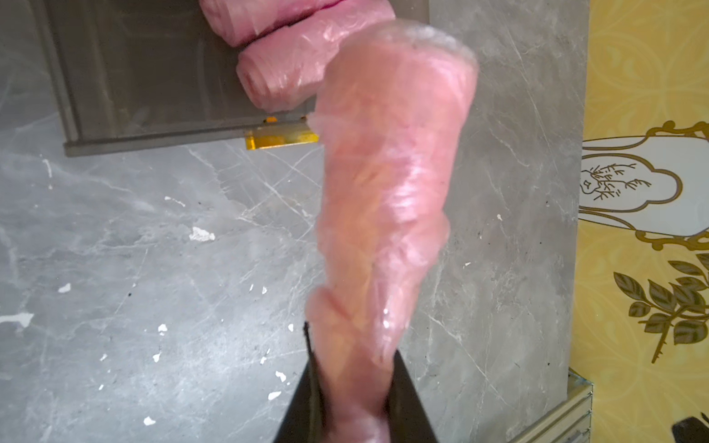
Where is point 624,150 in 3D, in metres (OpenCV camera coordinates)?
(0.390, -0.098, 0.444)

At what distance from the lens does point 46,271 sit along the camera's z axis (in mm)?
163

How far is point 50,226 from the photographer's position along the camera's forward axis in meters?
0.160

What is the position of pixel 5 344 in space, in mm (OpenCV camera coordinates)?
(-181, 59, 160)

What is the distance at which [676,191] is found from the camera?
407 millimetres

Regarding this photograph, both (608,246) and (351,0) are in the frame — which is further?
(608,246)

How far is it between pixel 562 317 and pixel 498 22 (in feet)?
1.257

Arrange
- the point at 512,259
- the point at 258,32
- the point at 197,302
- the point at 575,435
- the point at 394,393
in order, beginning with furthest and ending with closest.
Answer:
the point at 575,435 > the point at 512,259 > the point at 197,302 > the point at 258,32 > the point at 394,393

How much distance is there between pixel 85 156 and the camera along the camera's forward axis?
16.2 centimetres

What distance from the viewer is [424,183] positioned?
73 mm

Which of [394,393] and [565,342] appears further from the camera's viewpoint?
[565,342]

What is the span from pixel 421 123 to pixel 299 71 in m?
0.107

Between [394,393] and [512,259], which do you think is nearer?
[394,393]

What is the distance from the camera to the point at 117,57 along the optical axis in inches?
6.36

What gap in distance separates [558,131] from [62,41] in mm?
479

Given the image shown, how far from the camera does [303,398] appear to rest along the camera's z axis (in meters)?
0.070

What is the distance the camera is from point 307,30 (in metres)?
0.154

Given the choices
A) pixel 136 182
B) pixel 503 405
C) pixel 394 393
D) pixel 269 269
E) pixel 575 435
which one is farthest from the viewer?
pixel 575 435

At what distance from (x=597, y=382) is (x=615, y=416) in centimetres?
4.8

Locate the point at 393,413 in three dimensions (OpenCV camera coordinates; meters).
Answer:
(0.008, 0.038, 0.068)

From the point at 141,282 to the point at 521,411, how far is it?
47.3 cm

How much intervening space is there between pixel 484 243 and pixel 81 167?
0.349 m

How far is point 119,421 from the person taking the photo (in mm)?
193
